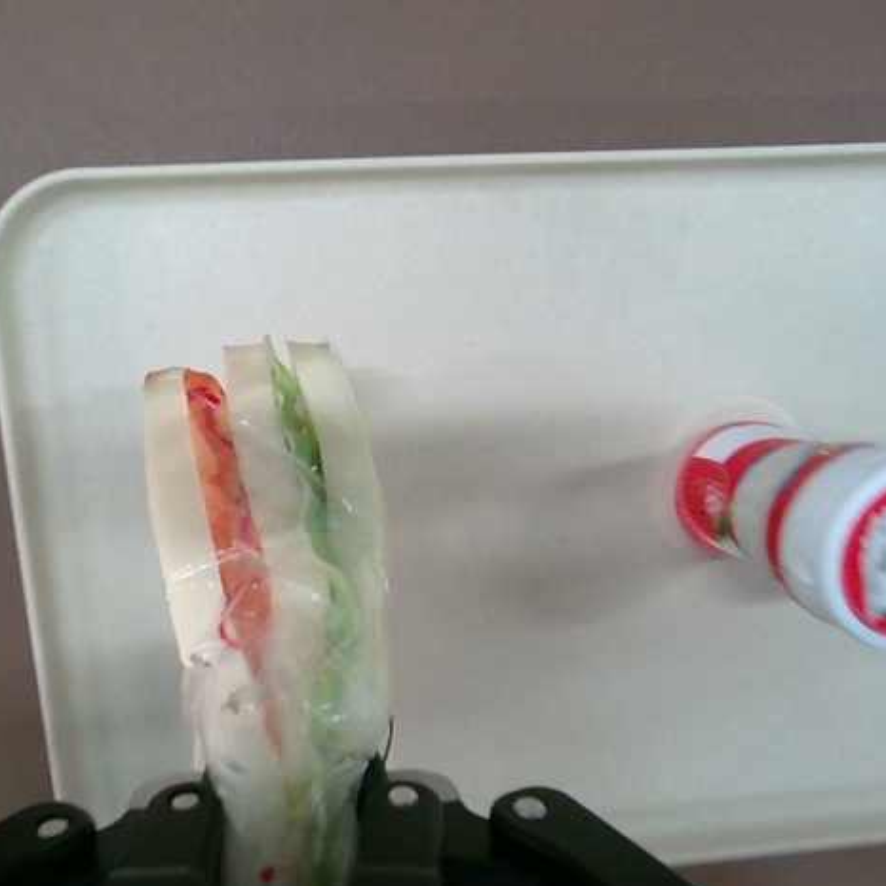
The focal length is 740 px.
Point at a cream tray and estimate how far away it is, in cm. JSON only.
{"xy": [533, 286], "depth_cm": 24.9}
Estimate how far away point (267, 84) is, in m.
0.234
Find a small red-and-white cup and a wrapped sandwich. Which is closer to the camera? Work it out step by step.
Small red-and-white cup: pixel (818, 539), depth ≈ 19.1 cm
Wrapped sandwich: pixel (263, 573), depth ≈ 13.0 cm
Compare the depths: 13.0 < 19.1
Closer: wrapped sandwich
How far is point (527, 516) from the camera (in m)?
0.265
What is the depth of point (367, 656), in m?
0.128
